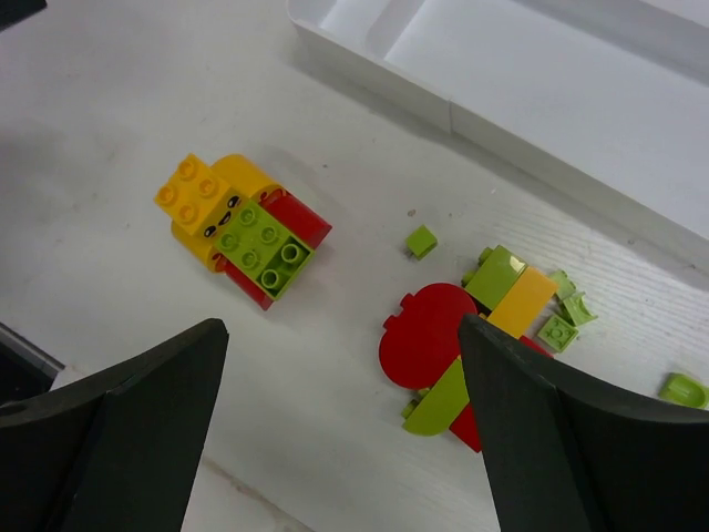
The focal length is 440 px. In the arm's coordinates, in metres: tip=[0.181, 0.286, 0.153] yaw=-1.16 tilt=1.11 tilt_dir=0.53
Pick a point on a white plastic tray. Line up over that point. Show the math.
White plastic tray: pixel (596, 108)
Going straight down, the gripper lands at: (392, 342)
Gap right in the picture: about 0.127 m
Gap up in the picture: about 0.139 m
Picture right, in the arm's axes = (cos(yaw), sin(yaw)) = (cos(-1.16), sin(-1.16)) = (0.399, -0.917)
Picture up, in the arm's axes = (-sin(yaw), cos(yaw)) = (0.917, 0.399)
Move = gap right * picture right + gap up * picture up = 0.127 * (0.399, -0.917) + 0.139 * (0.917, 0.399) = (0.178, -0.061) m
Target = tip + move = (0.181, 0.286) + (0.178, -0.061) = (0.359, 0.225) m
Length of the move = sqrt(0.178^2 + (-0.061)^2) = 0.188 m
Lined up before moving (within 0.02 m)? 0.188 >= 0.02, so no
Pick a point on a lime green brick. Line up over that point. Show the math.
Lime green brick: pixel (255, 243)
Going straight down, the gripper lands at: (392, 342)
Gap right in the picture: about -0.061 m
Gap up in the picture: about 0.050 m
Picture right, in the arm's axes = (cos(yaw), sin(yaw)) = (cos(-1.16), sin(-1.16)) = (0.399, -0.917)
Picture up, in the arm's axes = (-sin(yaw), cos(yaw)) = (0.917, 0.399)
Move = gap right * picture right + gap up * picture up = -0.061 * (0.399, -0.917) + 0.050 * (0.917, 0.399) = (0.022, 0.076) m
Target = tip + move = (0.181, 0.286) + (0.022, 0.076) = (0.203, 0.362) m
Length of the move = sqrt(0.022^2 + 0.076^2) = 0.079 m
Lined up before moving (within 0.02 m)? 0.079 >= 0.02, so no
